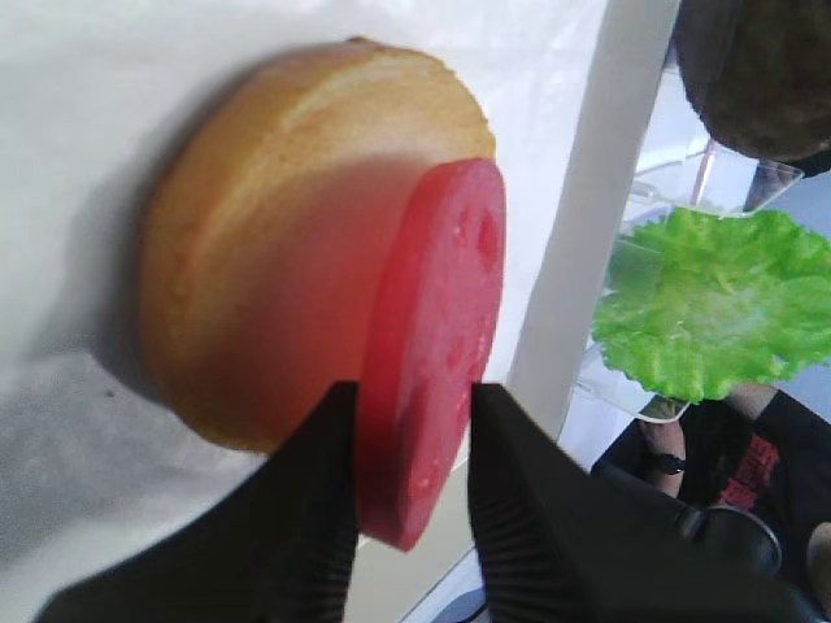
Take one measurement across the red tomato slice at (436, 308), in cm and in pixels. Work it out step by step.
True span: about 6.9 cm
Edge pixels: (381, 540), (472, 159)
Span in pixels = sqrt((472 - 381)^2 + (540 - 159)^2) = 392 px
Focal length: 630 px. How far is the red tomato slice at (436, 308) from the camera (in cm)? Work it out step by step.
Distance from the camera = focal length * true span / span in pixels = 630 * 6.9 / 392 = 11.1 cm
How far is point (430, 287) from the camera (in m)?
0.102
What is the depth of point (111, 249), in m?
0.108
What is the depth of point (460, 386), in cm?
14.0
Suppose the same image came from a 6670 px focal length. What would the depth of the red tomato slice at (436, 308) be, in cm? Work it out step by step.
Distance from the camera = focal length * true span / span in pixels = 6670 * 6.9 / 392 = 117.4 cm
